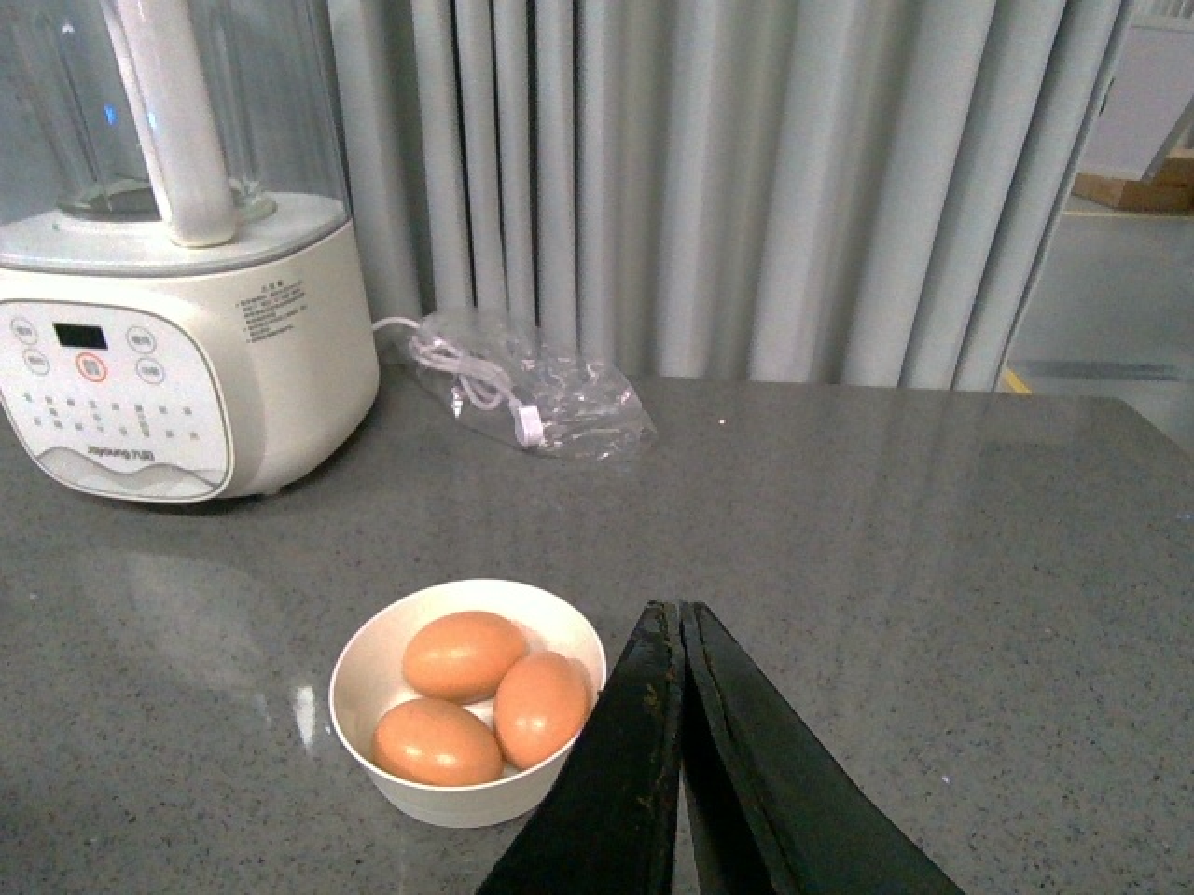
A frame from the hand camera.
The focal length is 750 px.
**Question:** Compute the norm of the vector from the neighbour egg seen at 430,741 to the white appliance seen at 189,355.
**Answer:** 269 millimetres

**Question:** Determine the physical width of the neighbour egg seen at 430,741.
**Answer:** 34 millimetres

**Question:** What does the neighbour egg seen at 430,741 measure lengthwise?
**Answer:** 50 millimetres

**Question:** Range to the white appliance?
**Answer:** 422 millimetres

